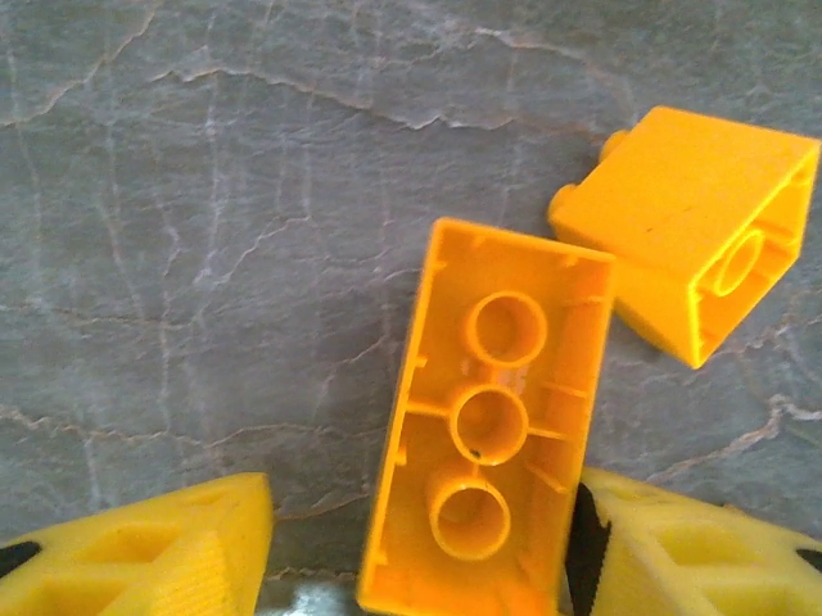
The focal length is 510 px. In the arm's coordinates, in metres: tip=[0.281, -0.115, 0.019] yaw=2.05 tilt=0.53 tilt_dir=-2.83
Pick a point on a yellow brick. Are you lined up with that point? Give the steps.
Yellow brick: at (493, 422)
Spot straight below the gripper: (411, 496)
Gap right in the picture ≈ 0.013 m
Gap up in the picture ≈ 0.015 m
Picture right, in the arm's axes = (cos(yaw), sin(yaw)) = (cos(2.05), sin(2.05)) = (-0.461, 0.887)
Picture up, in the arm's axes = (-sin(yaw), cos(yaw)) = (-0.887, -0.461)
Move = gap right · picture right + gap up · picture up = 0.013 · (-0.461, 0.887) + 0.015 · (-0.887, -0.461) = (-0.019, 0.005) m
Target = tip + move = (0.281, -0.115) + (-0.019, 0.005) = (0.262, -0.110) m
Length of the move = √((-0.019)² + 0.005²) = 0.01965 m
Lined up (within 0.02 m)? 0.01965 < 0.02, so yes
